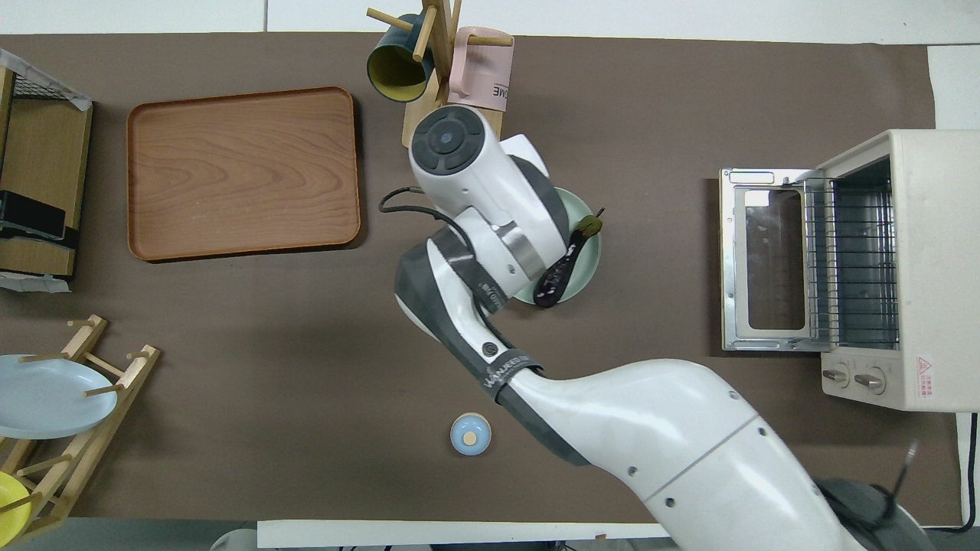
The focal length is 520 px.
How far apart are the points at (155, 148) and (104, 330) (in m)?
0.306
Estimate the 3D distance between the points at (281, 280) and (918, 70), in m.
1.119
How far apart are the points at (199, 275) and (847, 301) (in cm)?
102.9
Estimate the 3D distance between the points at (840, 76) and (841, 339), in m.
0.444
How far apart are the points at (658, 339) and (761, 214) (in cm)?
26.4
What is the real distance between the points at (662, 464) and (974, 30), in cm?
102.6
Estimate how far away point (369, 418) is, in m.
0.836
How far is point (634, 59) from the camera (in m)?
0.885
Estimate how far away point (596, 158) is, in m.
0.876
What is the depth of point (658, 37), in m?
0.887
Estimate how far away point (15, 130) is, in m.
0.852
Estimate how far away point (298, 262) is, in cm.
85.2
